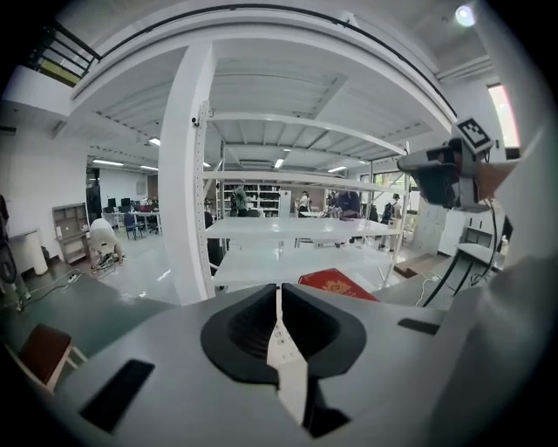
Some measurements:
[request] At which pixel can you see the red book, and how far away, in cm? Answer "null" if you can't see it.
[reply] x=336, y=284, 42.4 centimetres
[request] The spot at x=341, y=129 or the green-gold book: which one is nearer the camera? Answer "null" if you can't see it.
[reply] null
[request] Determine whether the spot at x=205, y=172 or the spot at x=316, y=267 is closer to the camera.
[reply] spot at x=205, y=172
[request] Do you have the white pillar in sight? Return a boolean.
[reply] true
